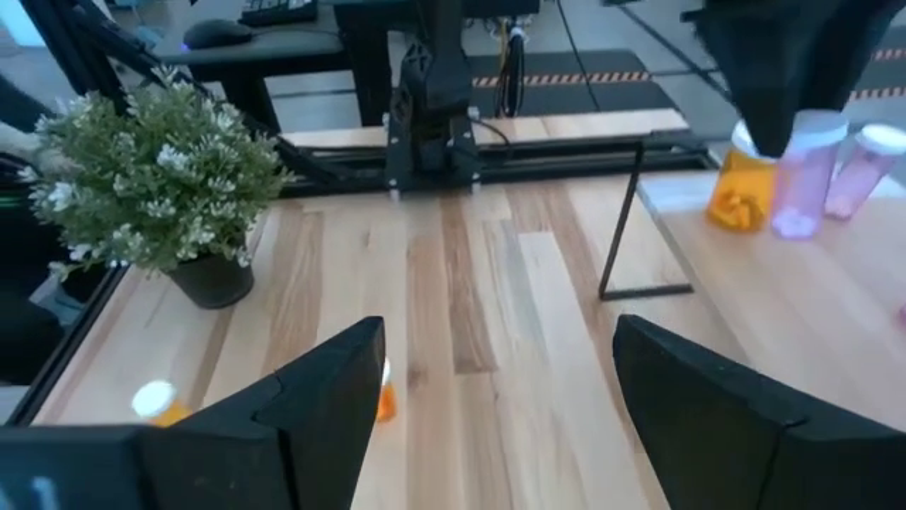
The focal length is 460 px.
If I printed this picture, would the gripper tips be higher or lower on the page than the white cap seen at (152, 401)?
higher
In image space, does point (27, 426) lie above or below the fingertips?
below
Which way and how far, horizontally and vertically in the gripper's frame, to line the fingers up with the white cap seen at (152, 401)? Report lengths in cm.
left: 23.6, then down: 16.1
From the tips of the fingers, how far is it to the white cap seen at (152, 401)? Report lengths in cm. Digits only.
33.6
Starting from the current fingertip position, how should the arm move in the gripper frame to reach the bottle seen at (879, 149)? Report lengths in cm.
right: 25.7, then up: 1.8, then forward: 19.9
